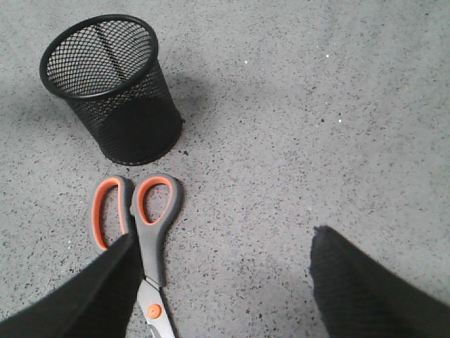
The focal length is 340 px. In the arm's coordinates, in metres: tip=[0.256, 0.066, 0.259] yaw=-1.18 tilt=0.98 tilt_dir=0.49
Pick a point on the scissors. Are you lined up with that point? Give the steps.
Scissors: at (150, 232)
Spot straight below the gripper: (263, 328)
Gap right in the image ≈ -0.080 m
Gap up in the image ≈ 0.071 m
Image right, in the arm's axes = (cos(yaw), sin(yaw)) = (cos(-1.18), sin(-1.18)) = (0.381, -0.925)
Image up, in the arm's axes = (-sin(yaw), cos(yaw)) = (0.925, 0.381)
Move = gap right × image right + gap up × image up = -0.080 × (0.381, -0.925) + 0.071 × (0.925, 0.381) = (0.035, 0.101) m
Goal = tip + move = (0.256, 0.066) + (0.035, 0.101) = (0.291, 0.167) m
Length of the move = √(0.035² + 0.101²) = 0.107 m
Lined up (within 0.02 m)? 0.107 ≥ 0.02, so no
